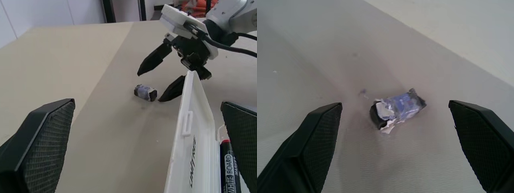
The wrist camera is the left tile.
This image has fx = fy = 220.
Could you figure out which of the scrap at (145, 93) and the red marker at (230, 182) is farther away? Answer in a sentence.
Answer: Between the scrap at (145, 93) and the red marker at (230, 182), the greater distance from the camera belongs to the scrap.
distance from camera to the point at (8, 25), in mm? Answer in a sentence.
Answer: In camera coordinates, the point at (8, 25) has a depth of 704 mm.
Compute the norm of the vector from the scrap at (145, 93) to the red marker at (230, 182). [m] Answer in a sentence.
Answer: The distance of the scrap at (145, 93) from the red marker at (230, 182) is about 0.184 m.
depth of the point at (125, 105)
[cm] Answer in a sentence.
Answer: The point at (125, 105) sits 35.8 cm from the camera.
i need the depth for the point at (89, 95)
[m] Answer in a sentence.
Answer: Looking through the camera, the point at (89, 95) is about 0.396 m away.
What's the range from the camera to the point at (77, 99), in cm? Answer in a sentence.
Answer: The estimated depth of the point at (77, 99) from the camera is 39.3 cm.
